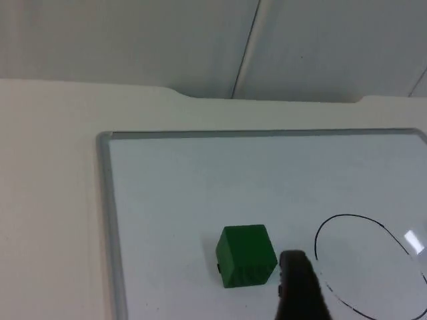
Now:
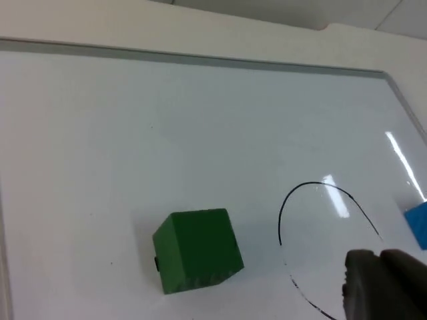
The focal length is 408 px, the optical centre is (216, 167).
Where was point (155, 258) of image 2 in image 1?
[217, 264]
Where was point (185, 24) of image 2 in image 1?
[238, 109]
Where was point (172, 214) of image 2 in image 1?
[225, 227]
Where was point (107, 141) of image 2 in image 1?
[183, 189]
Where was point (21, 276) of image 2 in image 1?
[130, 272]
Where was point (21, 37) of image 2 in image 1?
[127, 129]
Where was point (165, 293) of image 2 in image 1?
[224, 287]
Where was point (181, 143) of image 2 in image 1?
[235, 189]
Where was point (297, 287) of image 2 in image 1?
[331, 290]
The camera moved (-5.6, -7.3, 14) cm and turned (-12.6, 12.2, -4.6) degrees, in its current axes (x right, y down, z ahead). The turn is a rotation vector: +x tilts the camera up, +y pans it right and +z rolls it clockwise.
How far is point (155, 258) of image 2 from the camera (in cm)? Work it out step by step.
Same point in image 1: (217, 264)
Lens distortion: small
Without the rotation = (217, 264) rotated by (12.6, -12.2, 4.6) degrees = (126, 170)
Shift in y = 170 − 258 = -88 px
Pixels from centre = 170 − 167 = 3 px
Depth = (focal length × move down − pixels from centre × move ahead) ÷ shift = (408 × (-7.3) − 3 × 14) ÷ (-88) = (-2978.4 − 42) ÷ (-88) = -3020.4 ÷ (-88) = 34.3 cm
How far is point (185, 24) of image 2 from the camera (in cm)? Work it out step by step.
Same point in image 1: (238, 109)
Lens distortion: small
Without the rotation = (238, 109) rotated by (12.6, -12.2, 4.6) degrees = (158, 10)
Shift in x = 158 − 185 = -27 px
Pixels from centre = 158 − 216 = -58 px
Depth = (focal length × move right − pixels from centre × move ahead) ÷ shift = (408 × (-5.6) − (-58) × 14) ÷ (-27) = (-2284.8 − (-812)) ÷ (-27) = -1472.8 ÷ (-27) = 54.5 cm
